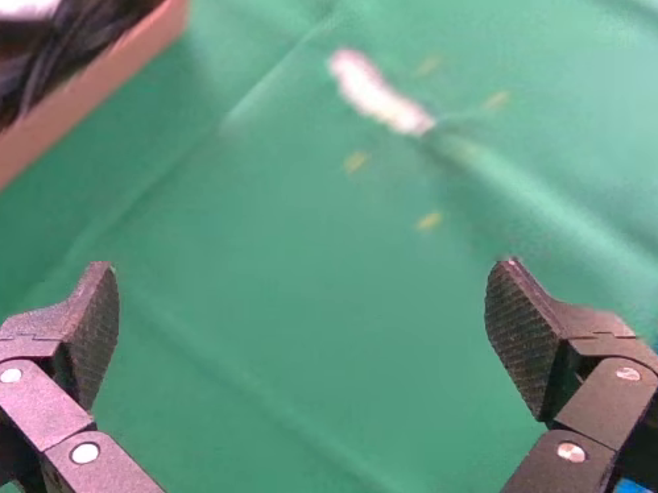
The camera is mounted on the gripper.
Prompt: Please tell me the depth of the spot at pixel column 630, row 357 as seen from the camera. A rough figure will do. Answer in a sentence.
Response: Looking through the camera, the spot at pixel column 630, row 357 is about 12cm away.

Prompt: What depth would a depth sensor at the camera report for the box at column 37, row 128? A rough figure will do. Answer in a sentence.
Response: Looking through the camera, the box at column 37, row 128 is about 35cm away.

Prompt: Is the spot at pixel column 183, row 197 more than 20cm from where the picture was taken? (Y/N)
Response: Y

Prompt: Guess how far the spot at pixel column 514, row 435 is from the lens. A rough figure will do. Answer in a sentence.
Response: In this image, the depth of the spot at pixel column 514, row 435 is roughly 37cm.

